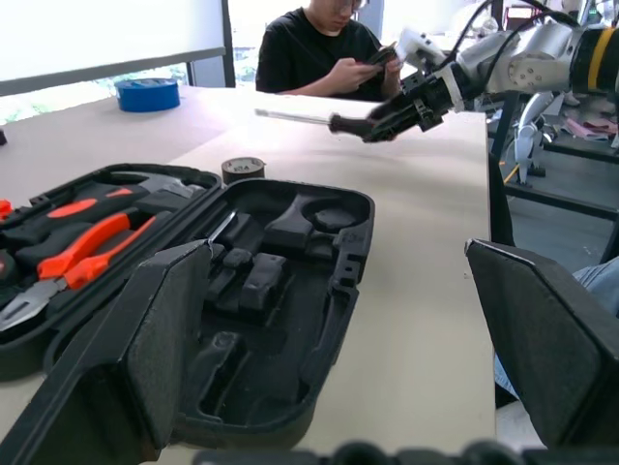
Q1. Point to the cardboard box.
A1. not in the image

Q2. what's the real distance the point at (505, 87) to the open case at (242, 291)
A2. about 369 millimeters

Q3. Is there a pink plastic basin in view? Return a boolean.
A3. false

